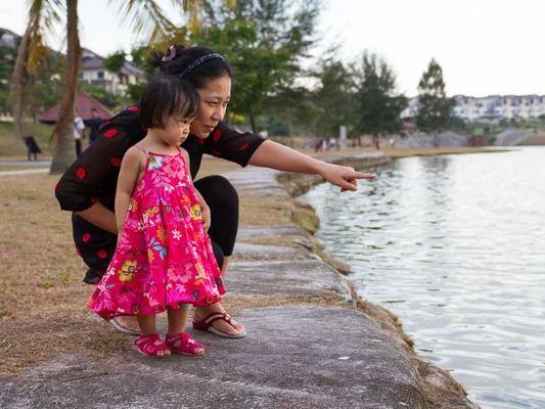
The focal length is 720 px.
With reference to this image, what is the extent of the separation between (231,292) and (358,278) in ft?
10.8

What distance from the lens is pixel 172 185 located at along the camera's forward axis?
2634 mm

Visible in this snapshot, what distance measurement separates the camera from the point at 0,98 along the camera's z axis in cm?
3228

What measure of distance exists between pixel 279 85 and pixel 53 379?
2670 centimetres

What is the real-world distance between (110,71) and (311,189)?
28.0 ft

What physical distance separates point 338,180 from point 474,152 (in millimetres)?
51695

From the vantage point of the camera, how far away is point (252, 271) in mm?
4883

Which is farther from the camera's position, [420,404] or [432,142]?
[432,142]

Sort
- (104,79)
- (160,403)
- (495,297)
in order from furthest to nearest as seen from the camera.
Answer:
1. (104,79)
2. (495,297)
3. (160,403)

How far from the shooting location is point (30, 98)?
16.0 meters

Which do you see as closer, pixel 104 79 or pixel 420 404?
pixel 420 404

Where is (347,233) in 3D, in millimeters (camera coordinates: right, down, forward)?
(1121, 438, 10818)

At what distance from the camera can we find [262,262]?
17.4 feet

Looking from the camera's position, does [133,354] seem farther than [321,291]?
No

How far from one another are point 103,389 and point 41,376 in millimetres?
290

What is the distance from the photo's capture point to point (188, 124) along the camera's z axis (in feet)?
8.77

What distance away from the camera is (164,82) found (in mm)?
2589

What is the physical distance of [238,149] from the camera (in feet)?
10.5

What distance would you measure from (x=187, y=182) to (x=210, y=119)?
0.31m

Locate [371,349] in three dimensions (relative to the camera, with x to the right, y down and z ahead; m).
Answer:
(0.39, 0.57, 2.81)

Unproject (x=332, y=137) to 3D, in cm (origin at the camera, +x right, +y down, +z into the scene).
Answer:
(512, -569, 6115)

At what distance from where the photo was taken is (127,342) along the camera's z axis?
297 centimetres

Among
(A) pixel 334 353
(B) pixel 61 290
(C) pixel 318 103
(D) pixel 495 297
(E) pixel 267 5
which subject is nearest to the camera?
(A) pixel 334 353
